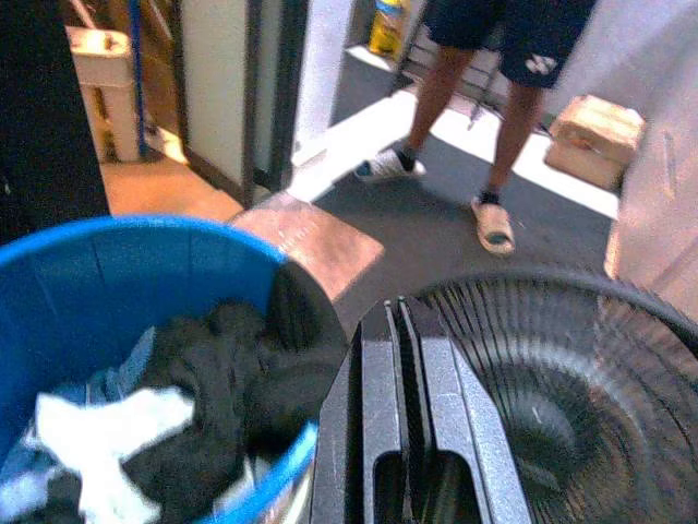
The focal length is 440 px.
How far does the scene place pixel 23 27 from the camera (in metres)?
0.375

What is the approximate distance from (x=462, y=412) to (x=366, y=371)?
0.018 meters

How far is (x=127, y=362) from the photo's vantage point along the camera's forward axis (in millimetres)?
478

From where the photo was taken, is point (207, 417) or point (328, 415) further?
point (207, 417)

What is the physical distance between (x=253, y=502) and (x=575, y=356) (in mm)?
240

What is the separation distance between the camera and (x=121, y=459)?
1.202 feet

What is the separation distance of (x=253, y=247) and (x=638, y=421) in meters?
0.336

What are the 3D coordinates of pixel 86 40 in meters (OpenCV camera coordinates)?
(-0.660, -0.543, 1.118)

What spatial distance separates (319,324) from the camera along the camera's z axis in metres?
0.364

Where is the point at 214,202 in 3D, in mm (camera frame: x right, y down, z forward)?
(-368, -148, 1223)

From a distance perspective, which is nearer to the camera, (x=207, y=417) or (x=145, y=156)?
(x=207, y=417)

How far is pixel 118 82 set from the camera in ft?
3.751

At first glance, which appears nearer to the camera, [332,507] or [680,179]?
[332,507]

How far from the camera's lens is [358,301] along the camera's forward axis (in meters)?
1.048

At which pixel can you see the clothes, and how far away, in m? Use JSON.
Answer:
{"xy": [217, 383], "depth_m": 0.355}

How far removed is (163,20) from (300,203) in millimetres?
616

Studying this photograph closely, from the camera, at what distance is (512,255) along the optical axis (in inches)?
50.83

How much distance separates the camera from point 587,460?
0.330 meters
